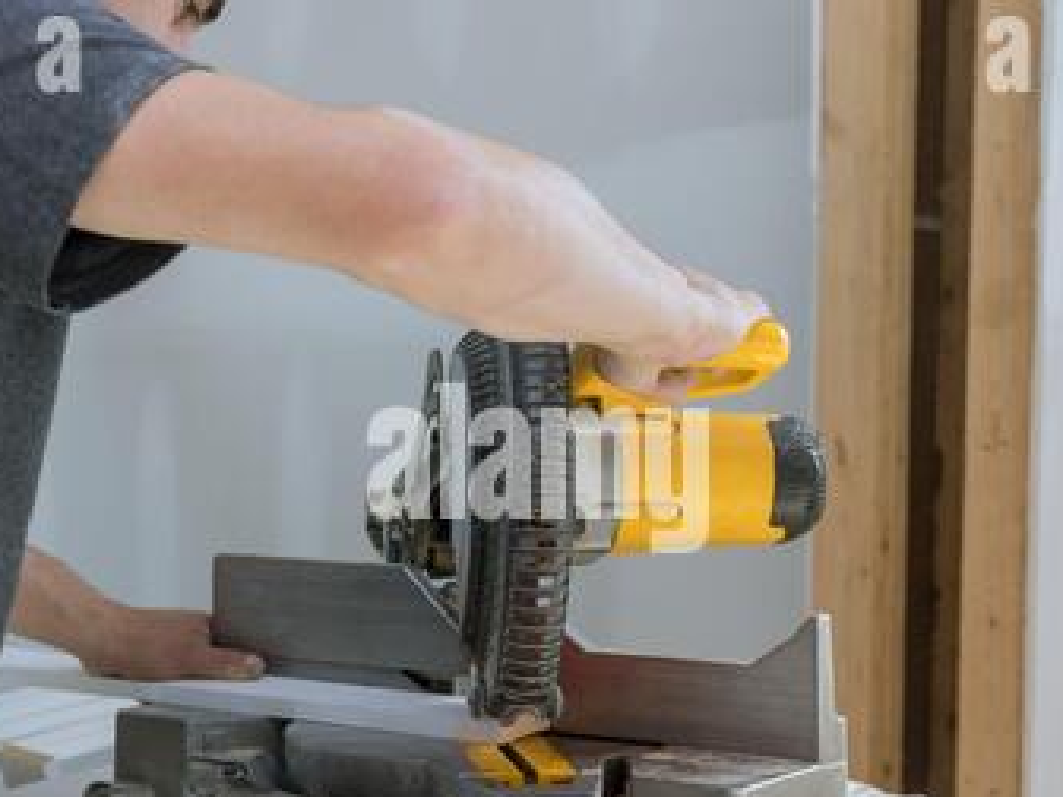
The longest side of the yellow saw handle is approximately 17 cm.
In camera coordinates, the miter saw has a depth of 196 cm.
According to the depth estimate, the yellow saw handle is 190 cm from the camera.
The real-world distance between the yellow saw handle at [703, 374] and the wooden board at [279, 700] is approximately 51 cm.
